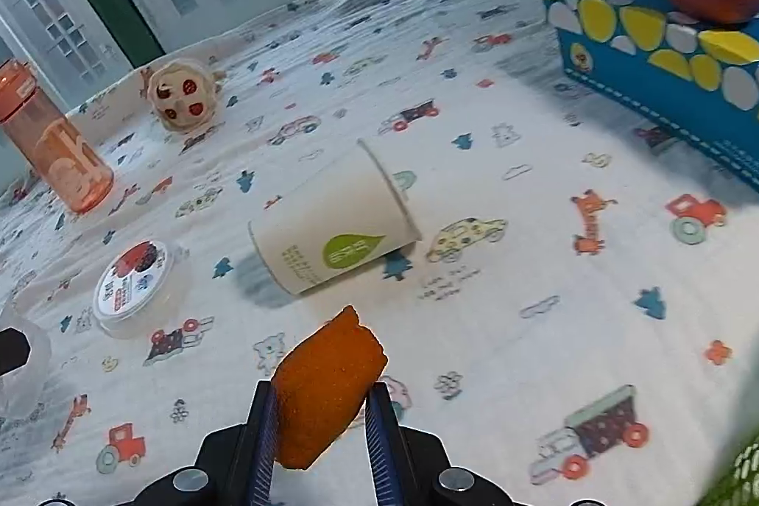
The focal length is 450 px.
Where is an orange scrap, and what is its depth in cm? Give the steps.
Pixel: (324, 381)
Edges: (286, 356), (352, 420)
Span in pixels = √((352 - 286)² + (420 - 356)²) = 92 px
Actual span ≈ 2.8 cm
Distance from the camera = focal length × actual span / span in pixels = 450 × 2.8 / 92 = 13.7 cm
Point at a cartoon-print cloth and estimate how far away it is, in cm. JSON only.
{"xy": [602, 311], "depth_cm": 19.1}
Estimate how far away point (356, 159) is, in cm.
24.3
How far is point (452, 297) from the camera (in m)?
0.237
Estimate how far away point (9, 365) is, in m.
0.172
